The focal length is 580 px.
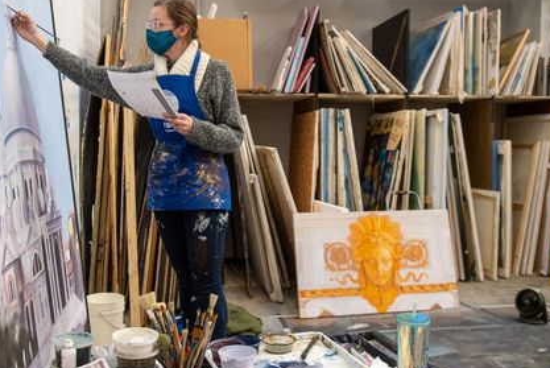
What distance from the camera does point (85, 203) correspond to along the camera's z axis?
284cm

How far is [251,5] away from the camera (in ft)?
13.4

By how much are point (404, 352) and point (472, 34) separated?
9.80 feet

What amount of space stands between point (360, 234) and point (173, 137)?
5.23 ft

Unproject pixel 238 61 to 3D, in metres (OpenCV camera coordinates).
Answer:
(-0.22, -0.72, 3.38)

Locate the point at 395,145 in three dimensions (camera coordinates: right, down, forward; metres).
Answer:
(0.76, -0.24, 3.70)

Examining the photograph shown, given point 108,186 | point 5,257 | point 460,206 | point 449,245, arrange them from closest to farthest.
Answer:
point 5,257 < point 108,186 < point 449,245 < point 460,206

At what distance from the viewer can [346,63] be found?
12.0 ft

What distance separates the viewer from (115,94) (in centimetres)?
181

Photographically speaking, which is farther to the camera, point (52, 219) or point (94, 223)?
point (94, 223)

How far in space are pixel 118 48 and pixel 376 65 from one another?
165 cm

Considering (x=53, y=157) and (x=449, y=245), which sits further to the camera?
(x=449, y=245)

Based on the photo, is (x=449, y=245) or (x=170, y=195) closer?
(x=170, y=195)

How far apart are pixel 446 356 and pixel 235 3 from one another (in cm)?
274

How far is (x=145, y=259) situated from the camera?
9.26 ft

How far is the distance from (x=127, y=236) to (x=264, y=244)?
37.4 inches

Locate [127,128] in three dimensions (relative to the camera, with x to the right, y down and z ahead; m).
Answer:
(-0.68, -0.25, 2.62)

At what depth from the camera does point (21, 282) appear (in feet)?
4.35

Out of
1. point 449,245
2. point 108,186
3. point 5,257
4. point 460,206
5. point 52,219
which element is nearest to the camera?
point 5,257

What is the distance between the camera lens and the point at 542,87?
422cm

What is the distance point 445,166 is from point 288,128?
3.71 ft

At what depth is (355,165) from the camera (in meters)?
3.61

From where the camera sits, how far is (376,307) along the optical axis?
123 inches
